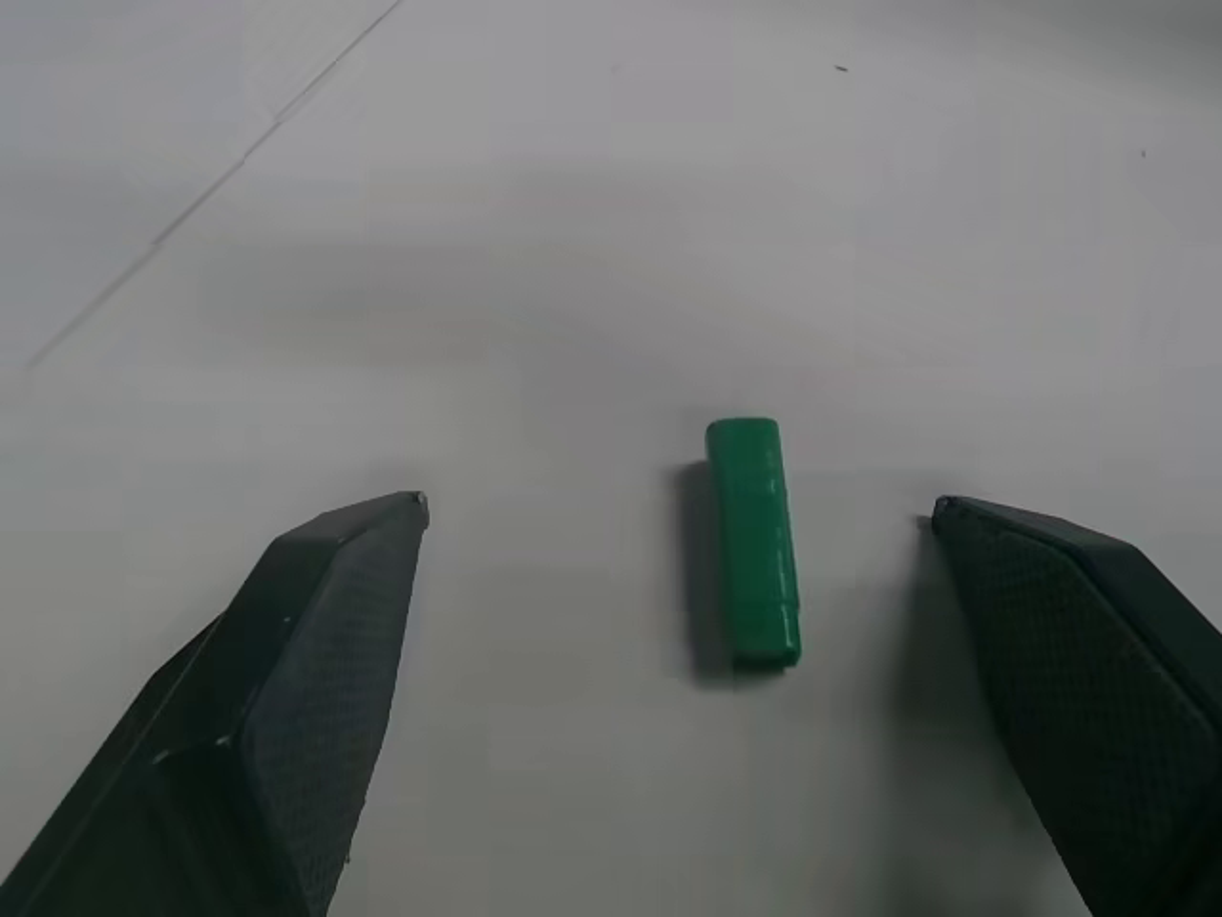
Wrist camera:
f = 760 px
### What's the distance to the cap at (751, 543) from the camera position in inches?
3.6

### What does the cap at (751, 543) measure lengthwise in inches?
1.2

